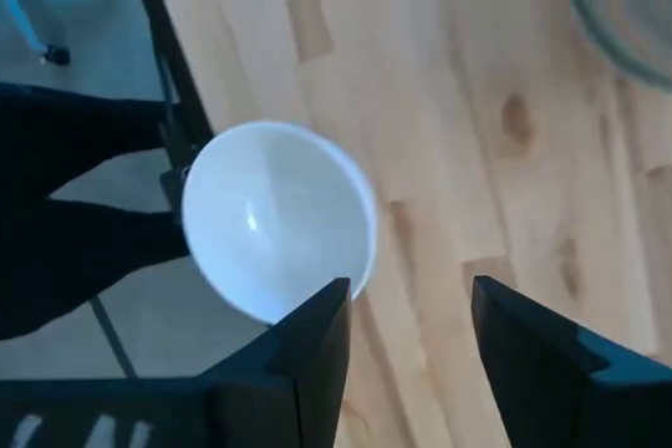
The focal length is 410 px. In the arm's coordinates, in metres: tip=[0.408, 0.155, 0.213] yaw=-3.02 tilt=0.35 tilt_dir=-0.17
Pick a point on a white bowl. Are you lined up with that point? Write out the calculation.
White bowl: pixel (278, 237)
Where the gripper would land: (487, 178)
Gap right in the picture ≈ -0.167 m
Gap up in the picture ≈ -0.054 m
Picture right, in the arm's axes = (cos(yaw), sin(yaw)) = (cos(-3.02), sin(-3.02)) = (-0.993, -0.121)
Picture up, in the arm's axes = (-sin(yaw), cos(yaw)) = (0.121, -0.993)
Move = gap right × picture right + gap up × picture up = -0.167 × (-0.993, -0.121) + (-0.054) × (0.121, -0.993) = (0.159, 0.074) m
New position = tip + move = (0.408, 0.155) + (0.159, 0.074) = (0.567, 0.229) m
Distance to move = √(0.159² + 0.074²) = 0.175 m
Lined up (within 0.02 m)? 0.175 ≥ 0.02, so no
